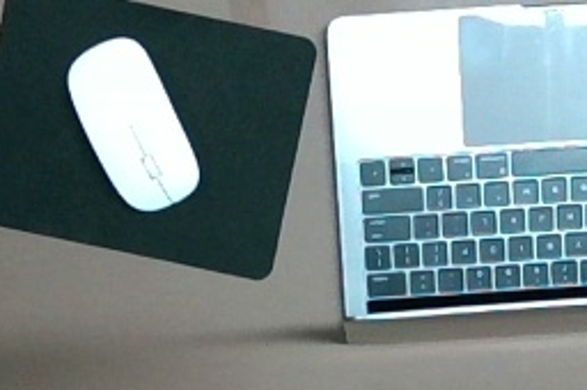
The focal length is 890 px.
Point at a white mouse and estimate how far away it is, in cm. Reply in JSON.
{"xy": [134, 131], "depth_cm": 56.5}
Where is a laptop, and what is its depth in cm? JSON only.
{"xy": [567, 166], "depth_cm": 57.8}
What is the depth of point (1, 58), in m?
0.584
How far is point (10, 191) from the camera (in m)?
0.594
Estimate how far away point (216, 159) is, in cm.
58.9
